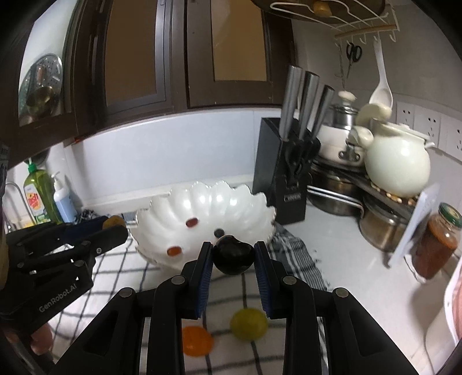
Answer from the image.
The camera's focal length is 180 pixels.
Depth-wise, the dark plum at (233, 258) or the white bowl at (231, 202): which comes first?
the dark plum
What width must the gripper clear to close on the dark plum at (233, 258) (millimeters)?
Around 28 mm across.
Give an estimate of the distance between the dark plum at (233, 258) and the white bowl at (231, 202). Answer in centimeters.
Around 32.3 cm, point to point.
